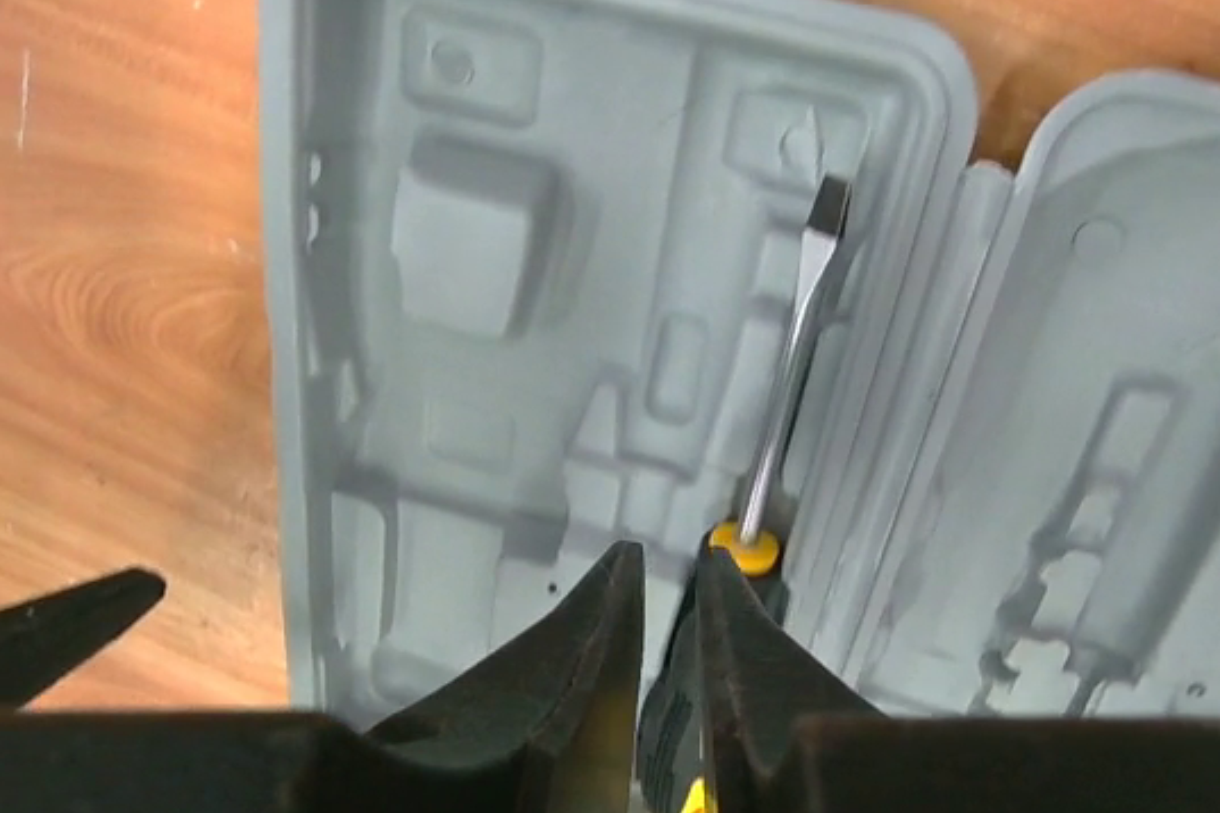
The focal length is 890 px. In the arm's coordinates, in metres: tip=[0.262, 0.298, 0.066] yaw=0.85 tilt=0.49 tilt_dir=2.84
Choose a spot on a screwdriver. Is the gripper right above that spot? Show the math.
Screwdriver: at (671, 743)
Where the gripper would land: (717, 466)
Error right in the image: about -0.006 m
Error up in the image: about -0.061 m
Image right, in the arm's axes = (cos(yaw), sin(yaw)) = (cos(0.85), sin(0.85)) = (0.660, 0.751)
Image up, in the arm's axes = (-sin(yaw), cos(yaw)) = (-0.751, 0.660)
Move = error right * image right + error up * image up = -0.006 * (0.660, 0.751) + (-0.061) * (-0.751, 0.660) = (0.042, -0.045) m
Goal = tip + move = (0.262, 0.298) + (0.042, -0.045) = (0.304, 0.253) m
Distance to move = sqrt(0.042^2 + (-0.045)^2) = 0.062 m
Lined up (within 0.02 m)? 0.062 >= 0.02, so no
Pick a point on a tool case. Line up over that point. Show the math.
Tool case: at (1114, 464)
Where the gripper would land: (717, 466)
Error right in the image: about 0.078 m
Error up in the image: about 0.006 m
Image right, in the arm's axes = (cos(yaw), sin(yaw)) = (cos(0.85), sin(0.85)) = (0.660, 0.751)
Image up, in the arm's axes = (-sin(yaw), cos(yaw)) = (-0.751, 0.660)
Move = error right * image right + error up * image up = 0.078 * (0.660, 0.751) + 0.006 * (-0.751, 0.660) = (0.047, 0.063) m
Goal = tip + move = (0.262, 0.298) + (0.047, 0.063) = (0.309, 0.361) m
Distance to move = sqrt(0.047^2 + 0.063^2) = 0.079 m
Lined up before the move (within 0.02 m)? 0.079 >= 0.02, so no
